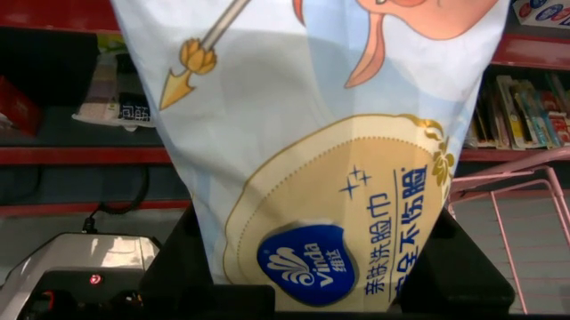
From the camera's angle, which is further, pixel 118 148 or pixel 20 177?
pixel 20 177

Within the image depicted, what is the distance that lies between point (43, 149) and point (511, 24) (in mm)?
854

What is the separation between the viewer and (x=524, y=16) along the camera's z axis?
0.381 m

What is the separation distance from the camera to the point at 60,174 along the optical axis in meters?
0.948

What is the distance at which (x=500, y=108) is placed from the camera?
858mm

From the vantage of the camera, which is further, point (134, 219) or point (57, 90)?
point (134, 219)

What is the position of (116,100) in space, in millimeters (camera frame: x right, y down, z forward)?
(-363, -129, 623)

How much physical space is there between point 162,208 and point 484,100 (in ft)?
3.589

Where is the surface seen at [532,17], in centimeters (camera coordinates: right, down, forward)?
(32.3, -18.8, 37.8)

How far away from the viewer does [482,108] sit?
0.852 metres

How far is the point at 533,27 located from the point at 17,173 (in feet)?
4.351

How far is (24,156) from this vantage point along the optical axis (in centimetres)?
61.5

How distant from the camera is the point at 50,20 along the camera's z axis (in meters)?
0.269

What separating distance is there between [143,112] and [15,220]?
74.5 cm

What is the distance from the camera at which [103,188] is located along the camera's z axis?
3.171ft

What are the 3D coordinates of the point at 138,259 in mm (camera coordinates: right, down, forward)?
(-433, 292, 856)

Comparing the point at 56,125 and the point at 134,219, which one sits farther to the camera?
the point at 134,219

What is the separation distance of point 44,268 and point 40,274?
0.060 feet

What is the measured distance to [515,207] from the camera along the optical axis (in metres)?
1.307

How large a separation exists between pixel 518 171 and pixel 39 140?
95.8cm

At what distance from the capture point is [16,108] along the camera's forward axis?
1.809 feet
